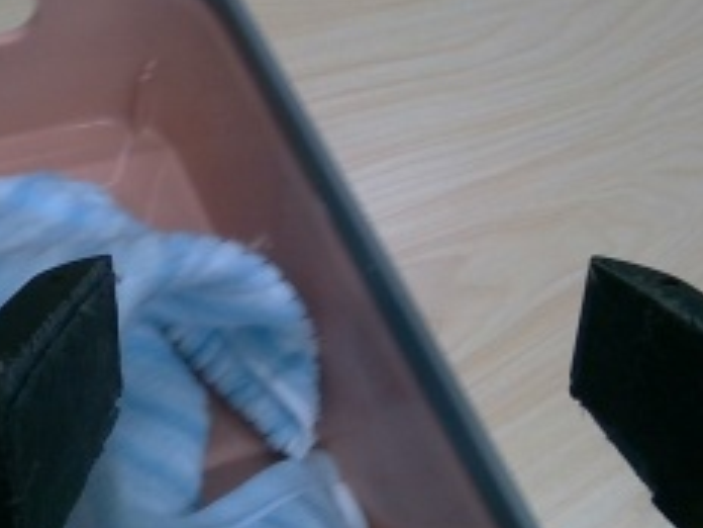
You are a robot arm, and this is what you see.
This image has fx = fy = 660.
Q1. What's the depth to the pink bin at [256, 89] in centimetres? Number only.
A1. 20.8

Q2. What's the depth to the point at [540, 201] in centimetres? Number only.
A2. 34.1

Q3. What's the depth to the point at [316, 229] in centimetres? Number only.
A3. 20.2

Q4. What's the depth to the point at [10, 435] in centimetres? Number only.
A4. 6.2

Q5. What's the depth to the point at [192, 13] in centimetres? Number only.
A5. 22.0

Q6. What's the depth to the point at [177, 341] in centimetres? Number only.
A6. 21.6

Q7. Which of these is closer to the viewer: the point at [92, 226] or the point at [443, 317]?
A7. point at [92, 226]

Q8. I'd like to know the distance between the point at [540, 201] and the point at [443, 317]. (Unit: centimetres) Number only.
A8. 9.2

